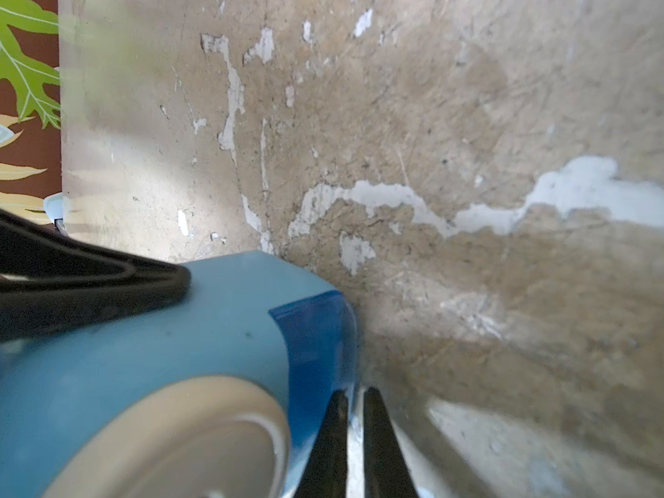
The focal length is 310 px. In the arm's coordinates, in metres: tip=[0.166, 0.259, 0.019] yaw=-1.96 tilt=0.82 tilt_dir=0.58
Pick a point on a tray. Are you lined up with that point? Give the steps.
Tray: pixel (315, 331)
Going straight down, the gripper lands at: (353, 406)
Offset right in the image ≈ -0.008 m
Offset up in the image ≈ 0.022 m
Image right, in the arm's axes = (cos(yaw), sin(yaw)) = (cos(-1.96), sin(-1.96)) = (-0.379, -0.925)
Image up, in the arm's axes = (-sin(yaw), cos(yaw)) = (0.925, -0.379)
Move = offset right * image right + offset up * image up = -0.008 * (-0.379, -0.925) + 0.022 * (0.925, -0.379) = (0.023, -0.001) m
Target = tip + move = (0.166, 0.259) + (0.023, -0.001) = (0.189, 0.258) m
Length of the move = sqrt(0.023^2 + (-0.001)^2) = 0.023 m
Lined up (within 0.02 m)? 0.023 >= 0.02, so no
